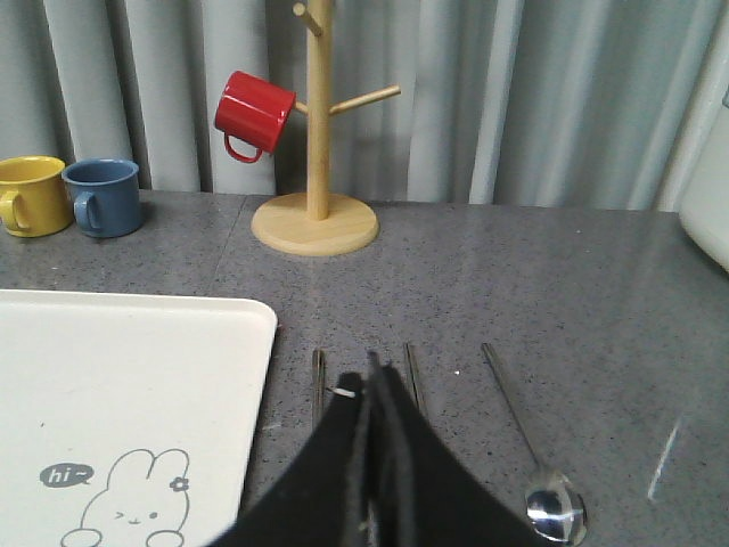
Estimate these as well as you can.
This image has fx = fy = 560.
(1) how far in front of the tool tip is the chopsticks seen at x=318, y=383, along the approach
(a) 59 mm
(b) 128 mm
(c) 277 mm
(d) 603 mm
Solution: c
(2) State the lateral offset of the chopsticks seen at x=318, y=383 with respect to the gripper tips.
(a) 38 mm left
(b) 38 mm right
Solution: a
